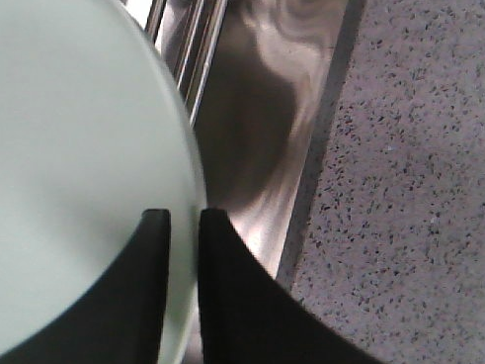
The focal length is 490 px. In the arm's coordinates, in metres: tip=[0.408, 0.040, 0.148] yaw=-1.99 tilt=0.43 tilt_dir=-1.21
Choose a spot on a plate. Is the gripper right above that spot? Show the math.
Plate: pixel (31, 128)
Where the gripper would land: (186, 243)
Offset right in the picture ≈ -0.034 m
Offset up in the picture ≈ 0.023 m
Picture right, in the arm's axes = (cos(yaw), sin(yaw)) = (cos(-1.99), sin(-1.99)) = (-0.407, -0.913)
Picture up, in the arm's axes = (-sin(yaw), cos(yaw)) = (0.913, -0.407)
Move = offset right * picture right + offset up * picture up = -0.034 * (-0.407, -0.913) + 0.023 * (0.913, -0.407) = (0.035, 0.022) m
New position = tip + move = (0.408, 0.040) + (0.035, 0.022) = (0.443, 0.062) m
Length of the move = sqrt(0.035^2 + 0.022^2) = 0.041 m
Lined up (within 0.02 m)? 0.041 >= 0.02, so no
